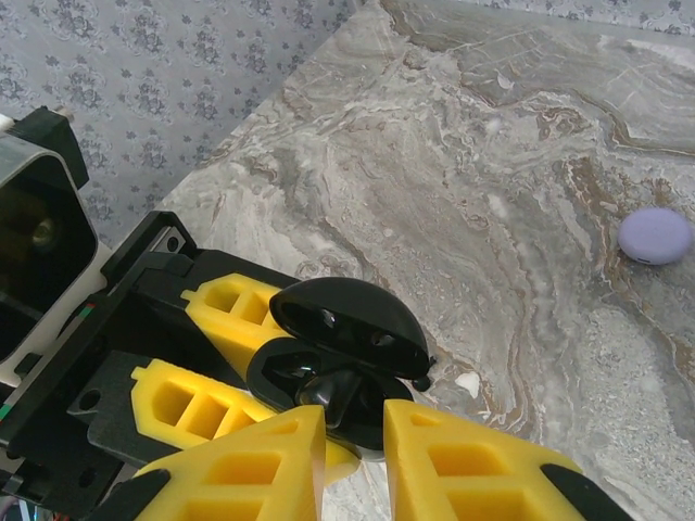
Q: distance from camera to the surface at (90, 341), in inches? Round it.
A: about 5 inches
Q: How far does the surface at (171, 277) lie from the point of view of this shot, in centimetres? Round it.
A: about 14 centimetres
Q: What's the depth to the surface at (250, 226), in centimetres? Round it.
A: about 55 centimetres
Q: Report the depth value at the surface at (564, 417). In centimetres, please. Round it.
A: about 31 centimetres
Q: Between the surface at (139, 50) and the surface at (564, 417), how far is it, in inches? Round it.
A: about 26 inches
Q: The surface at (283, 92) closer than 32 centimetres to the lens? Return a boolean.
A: false
